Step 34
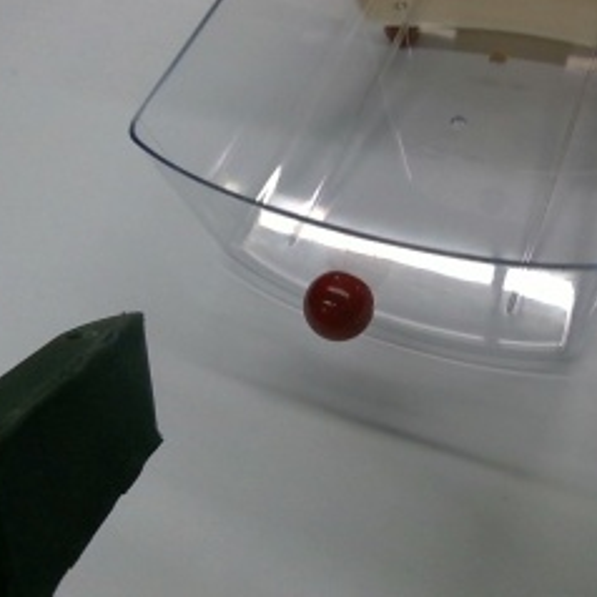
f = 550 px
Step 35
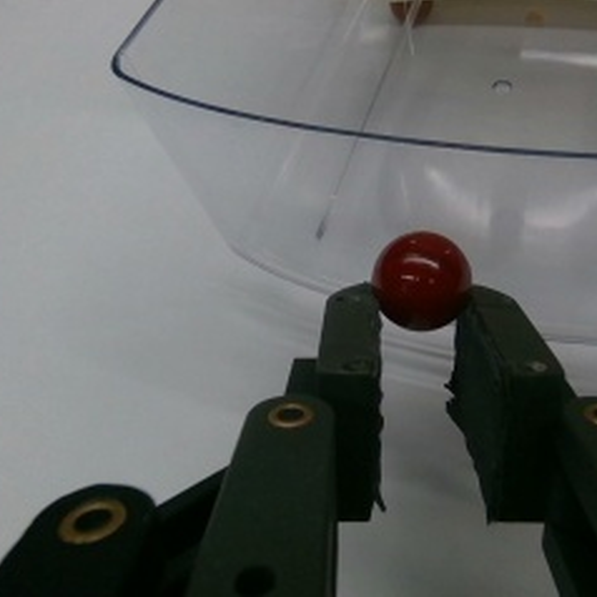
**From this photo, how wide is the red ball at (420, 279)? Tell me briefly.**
About 1.7 cm across.

